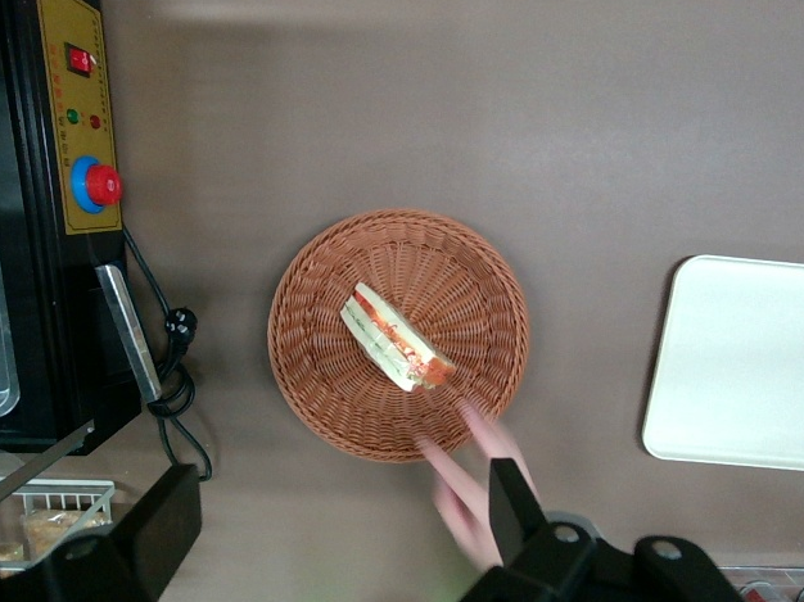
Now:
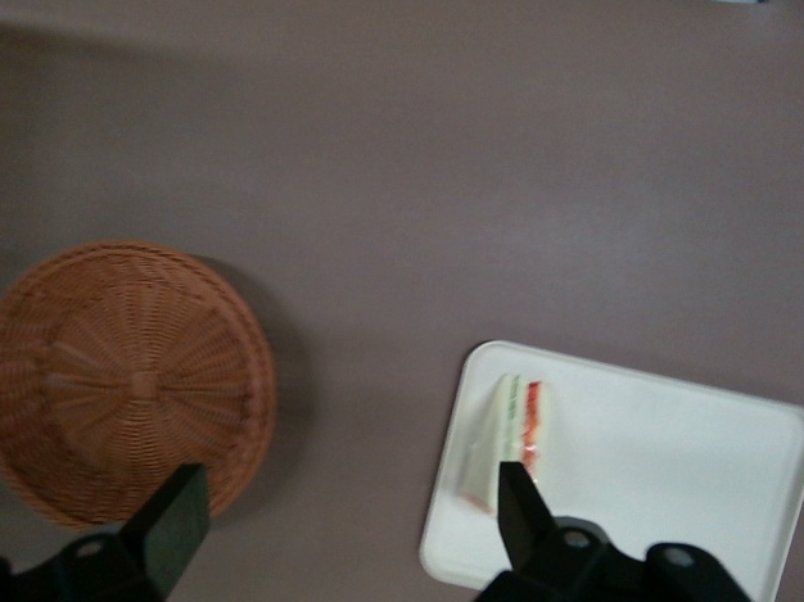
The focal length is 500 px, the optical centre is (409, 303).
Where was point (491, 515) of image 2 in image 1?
[700, 403]
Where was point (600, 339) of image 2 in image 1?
[793, 241]
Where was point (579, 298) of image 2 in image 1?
[774, 206]
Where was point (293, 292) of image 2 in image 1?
[518, 235]
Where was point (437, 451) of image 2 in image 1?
[652, 355]
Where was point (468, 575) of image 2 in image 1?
[682, 454]
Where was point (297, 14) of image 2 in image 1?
out of view
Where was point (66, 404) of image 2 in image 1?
[332, 359]
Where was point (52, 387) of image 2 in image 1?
[318, 345]
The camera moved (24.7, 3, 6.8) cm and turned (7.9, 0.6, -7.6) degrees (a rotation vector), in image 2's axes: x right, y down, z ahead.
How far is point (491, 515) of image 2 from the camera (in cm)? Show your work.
In image 1: (700, 403)
Lens distortion: small
Without the rotation = (700, 403) rotated by (-7.9, -0.6, 7.6) degrees = (685, 516)
Disparity in x = 685 - 491 = 194 px
Pixels from centre = 685 - 409 = 276 px
Depth = (focal length * move right - pixels from centre * move ahead) / disparity = (500 * 24.7 - 276 * 6.8) / 194 = (12350 - 1876.8) / 194 = 10473.2 / 194 = 54.0 cm
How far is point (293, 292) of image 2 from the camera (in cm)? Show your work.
In image 1: (518, 235)
Lens distortion: small
Without the rotation = (518, 235) rotated by (-7.9, -0.6, 7.6) degrees = (515, 319)
Disparity in x = 515 - 293 = 222 px
Pixels from centre = 515 - 409 = 106 px
Depth = (focal length * move right - pixels from centre * move ahead) / disparity = (500 * 24.7 - 106 * 6.8) / 222 = (12350 - 720.8) / 222 = 11629.2 / 222 = 52.4 cm
